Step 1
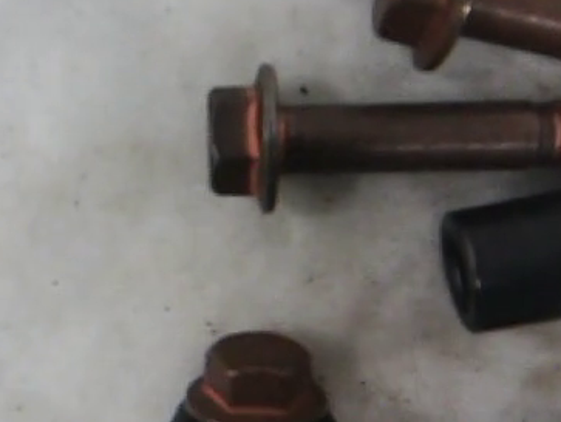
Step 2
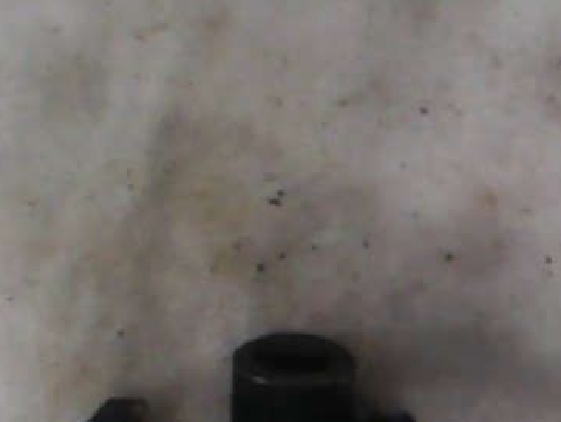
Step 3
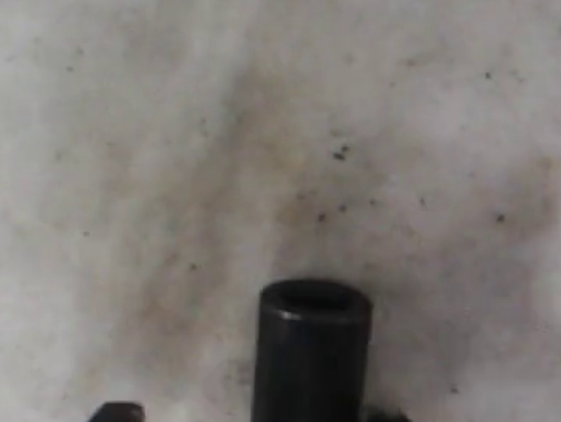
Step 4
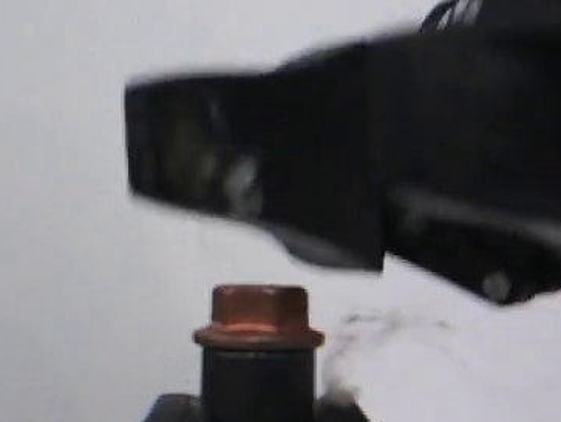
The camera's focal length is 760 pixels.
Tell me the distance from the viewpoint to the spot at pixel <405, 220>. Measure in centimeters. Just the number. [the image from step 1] 11.8
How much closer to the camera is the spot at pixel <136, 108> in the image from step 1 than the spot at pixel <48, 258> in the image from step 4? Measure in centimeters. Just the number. 78.8
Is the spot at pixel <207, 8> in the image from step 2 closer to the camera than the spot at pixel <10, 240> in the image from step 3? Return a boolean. true
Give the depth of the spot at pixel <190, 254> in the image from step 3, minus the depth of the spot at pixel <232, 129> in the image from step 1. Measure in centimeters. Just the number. 2.6
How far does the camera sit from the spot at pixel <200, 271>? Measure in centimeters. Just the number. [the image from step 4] 80.8
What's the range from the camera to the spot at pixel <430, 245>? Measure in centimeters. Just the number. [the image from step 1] 11.8
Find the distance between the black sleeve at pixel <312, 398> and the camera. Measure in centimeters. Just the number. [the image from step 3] 11.6
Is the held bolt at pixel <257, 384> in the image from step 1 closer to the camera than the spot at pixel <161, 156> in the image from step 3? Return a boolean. true
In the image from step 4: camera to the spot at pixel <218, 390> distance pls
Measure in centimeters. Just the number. 10.6
